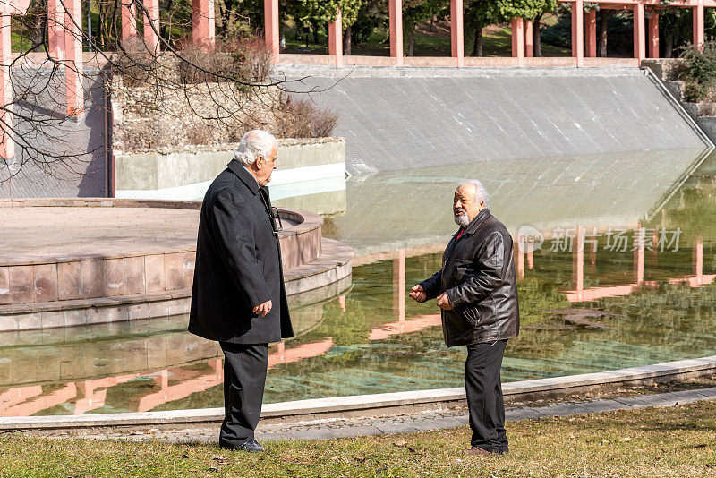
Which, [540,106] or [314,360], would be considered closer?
[314,360]

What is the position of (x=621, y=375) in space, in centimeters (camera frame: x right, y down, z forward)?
(197, 102, 738)

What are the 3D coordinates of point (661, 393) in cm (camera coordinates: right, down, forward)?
(220, 112, 716)

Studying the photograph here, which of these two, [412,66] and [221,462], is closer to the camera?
[221,462]

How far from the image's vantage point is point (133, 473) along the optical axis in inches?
179

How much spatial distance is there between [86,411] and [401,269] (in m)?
7.10

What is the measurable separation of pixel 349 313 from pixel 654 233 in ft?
27.6

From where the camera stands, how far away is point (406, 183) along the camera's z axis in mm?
27312

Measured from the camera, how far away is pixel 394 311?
11.0 metres

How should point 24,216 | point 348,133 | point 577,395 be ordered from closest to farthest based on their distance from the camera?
1. point 577,395
2. point 24,216
3. point 348,133

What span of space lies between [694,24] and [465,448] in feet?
186

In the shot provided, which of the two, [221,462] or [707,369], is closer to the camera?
[221,462]

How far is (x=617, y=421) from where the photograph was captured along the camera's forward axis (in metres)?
6.25

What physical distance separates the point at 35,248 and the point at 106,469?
746cm

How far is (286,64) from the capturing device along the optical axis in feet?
125

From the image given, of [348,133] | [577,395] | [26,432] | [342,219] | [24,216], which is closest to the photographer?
[26,432]

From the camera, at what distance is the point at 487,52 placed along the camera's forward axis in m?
65.5

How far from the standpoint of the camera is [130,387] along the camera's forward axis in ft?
25.5

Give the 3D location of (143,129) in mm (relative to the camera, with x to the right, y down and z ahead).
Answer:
(-5563, -2845, 25641)

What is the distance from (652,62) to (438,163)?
2259cm

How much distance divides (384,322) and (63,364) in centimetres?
336

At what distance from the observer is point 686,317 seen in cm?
1034

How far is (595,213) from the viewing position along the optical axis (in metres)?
20.3
